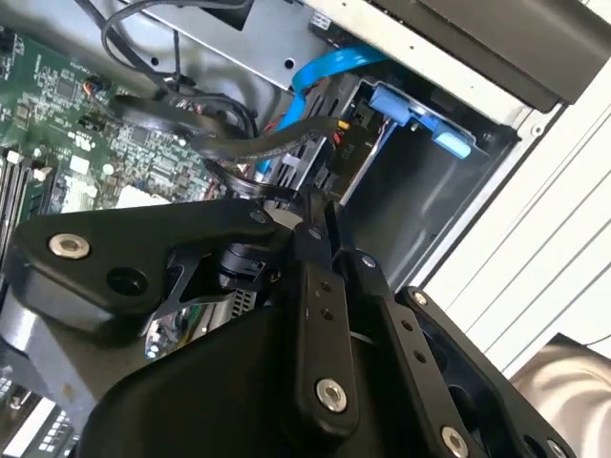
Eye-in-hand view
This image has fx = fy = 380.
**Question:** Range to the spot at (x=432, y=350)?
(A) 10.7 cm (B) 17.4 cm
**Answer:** (A)

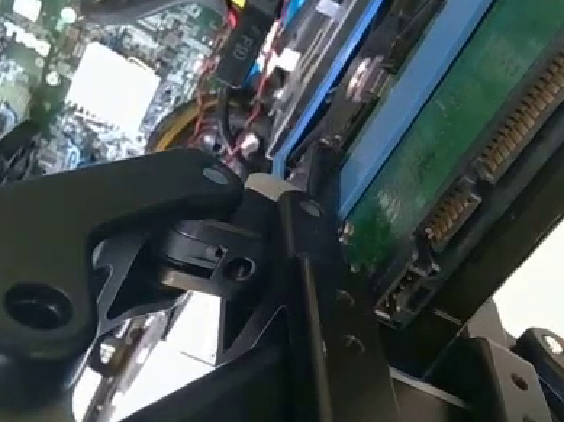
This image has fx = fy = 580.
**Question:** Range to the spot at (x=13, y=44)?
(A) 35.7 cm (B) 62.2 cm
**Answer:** (A)

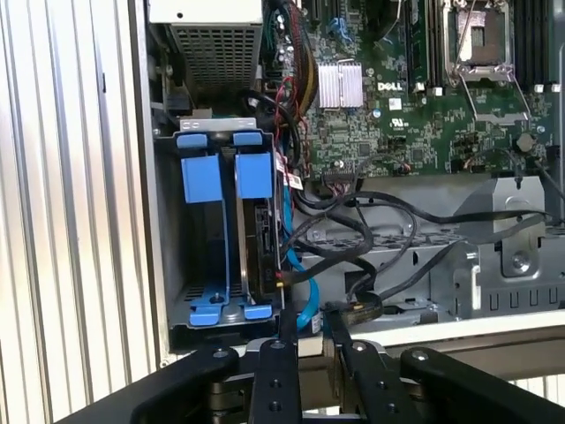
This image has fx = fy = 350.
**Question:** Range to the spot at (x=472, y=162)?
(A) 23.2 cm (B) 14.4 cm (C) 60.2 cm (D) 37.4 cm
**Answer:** (D)

